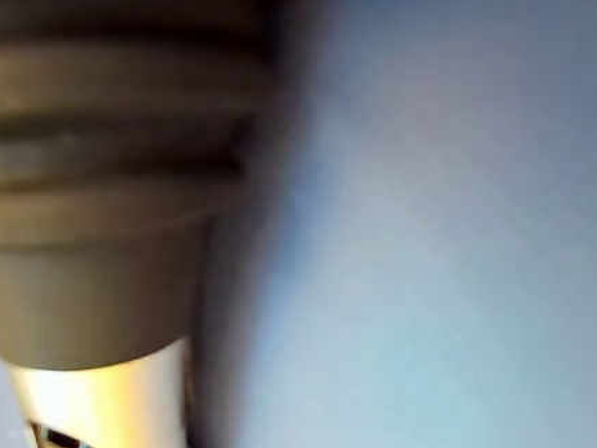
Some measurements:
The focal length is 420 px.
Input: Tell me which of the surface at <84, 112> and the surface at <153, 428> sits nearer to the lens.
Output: The surface at <84, 112>.
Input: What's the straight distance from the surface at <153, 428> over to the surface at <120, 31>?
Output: 9 cm.
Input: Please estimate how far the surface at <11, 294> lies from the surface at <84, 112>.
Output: 4 cm.
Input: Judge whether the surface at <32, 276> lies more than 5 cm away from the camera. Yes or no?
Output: Yes.
